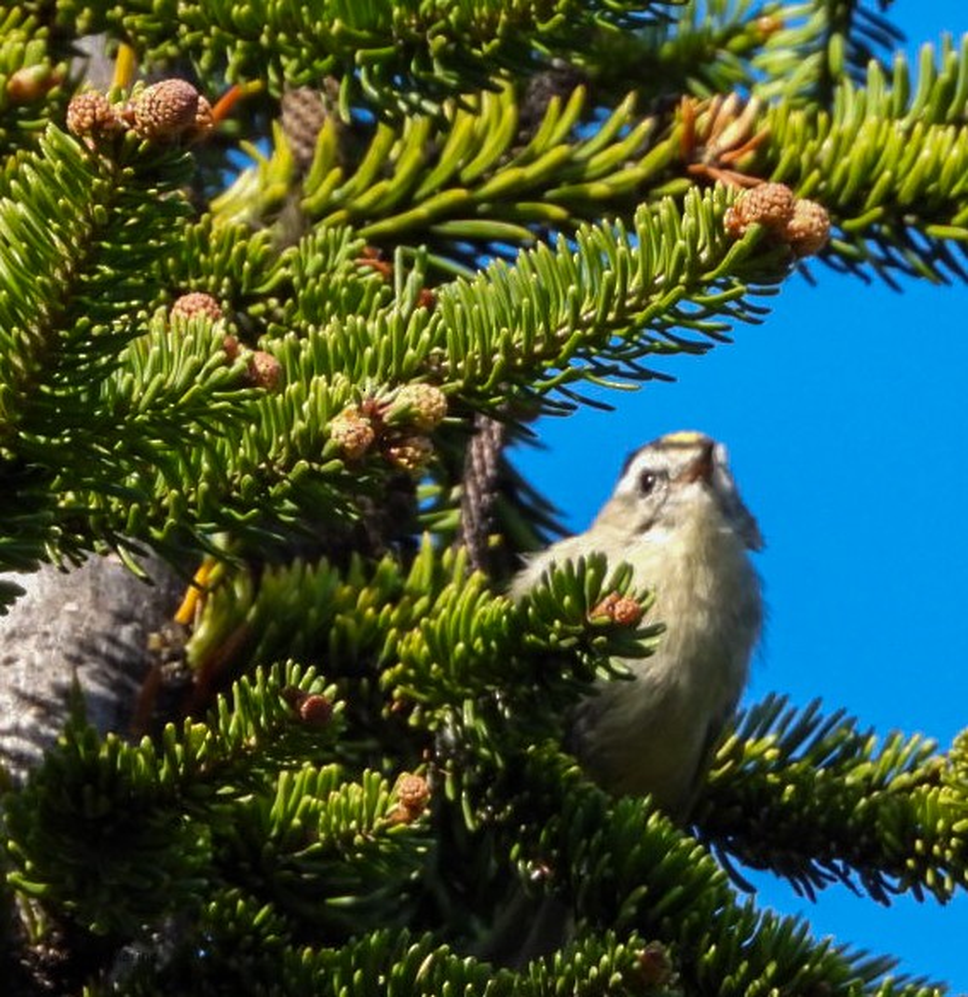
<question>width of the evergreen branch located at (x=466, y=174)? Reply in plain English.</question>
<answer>I'd say 2.9 centimeters.</answer>
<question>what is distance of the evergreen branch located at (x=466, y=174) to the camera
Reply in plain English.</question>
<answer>Depth: 50.3 centimeters.</answer>
